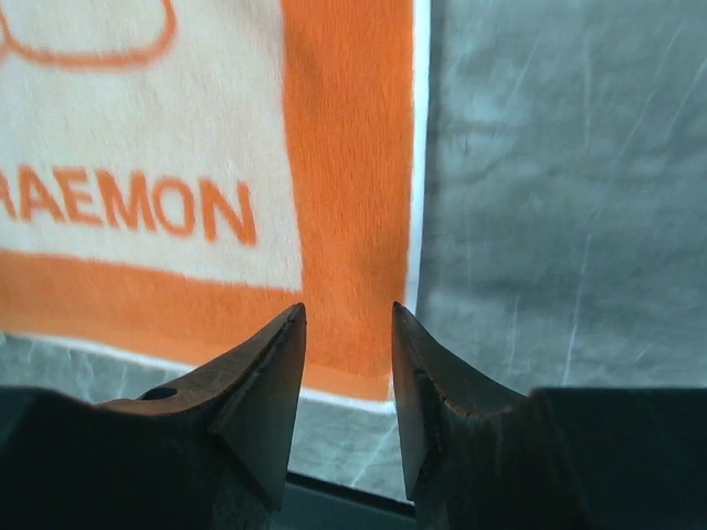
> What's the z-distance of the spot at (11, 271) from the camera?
Somewhere near 24.1 cm.
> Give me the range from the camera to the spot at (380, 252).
17.8 cm or so.
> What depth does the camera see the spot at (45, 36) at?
About 17.8 cm.
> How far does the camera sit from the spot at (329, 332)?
It's roughly 19.5 cm from the lens.
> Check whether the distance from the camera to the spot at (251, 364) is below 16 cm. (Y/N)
Y
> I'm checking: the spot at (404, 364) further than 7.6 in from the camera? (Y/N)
N
